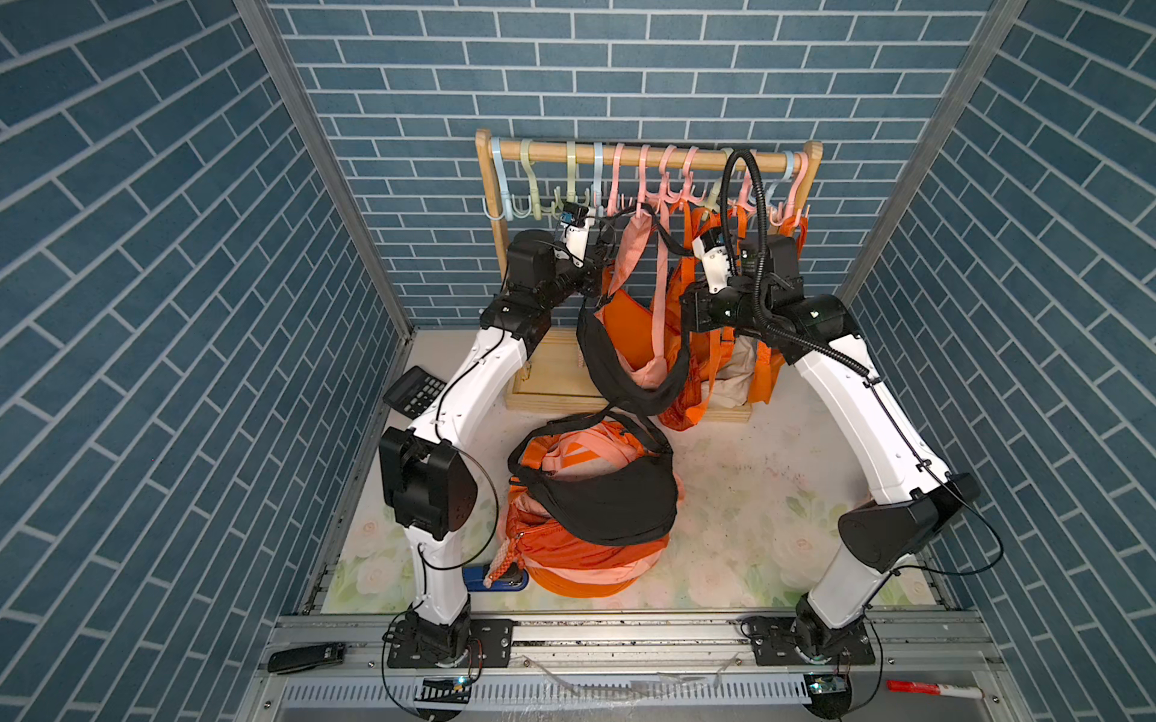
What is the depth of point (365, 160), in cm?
90.4
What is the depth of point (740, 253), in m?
0.56
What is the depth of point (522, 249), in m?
0.60
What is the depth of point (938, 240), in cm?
88.1
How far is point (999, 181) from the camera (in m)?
0.74
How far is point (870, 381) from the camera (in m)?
0.48
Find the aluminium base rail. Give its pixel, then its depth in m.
(930, 670), 0.773 m
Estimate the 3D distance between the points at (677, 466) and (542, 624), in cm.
40.6
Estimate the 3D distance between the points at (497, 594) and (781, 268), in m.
0.72
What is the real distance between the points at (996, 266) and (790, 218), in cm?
35.9
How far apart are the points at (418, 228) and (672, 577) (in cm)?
92.9
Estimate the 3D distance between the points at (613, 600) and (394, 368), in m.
0.83
